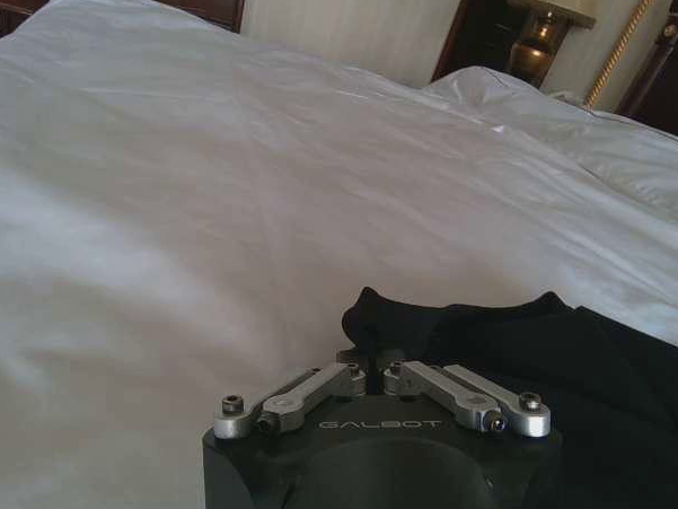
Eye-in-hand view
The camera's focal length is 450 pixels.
**Question:** Need depth of the surface at (298, 111) from the camera. Give it in m.
**Answer:** Roughly 0.630 m.

**Question:** Estimate the distance between the camera and the surface at (2, 385). Give it in m.
**Answer:** I'd estimate 0.166 m.

**Question:** The surface at (562, 8) and the surface at (536, 436): which of them is farther from the lens?
**Answer:** The surface at (562, 8), it's more distant.

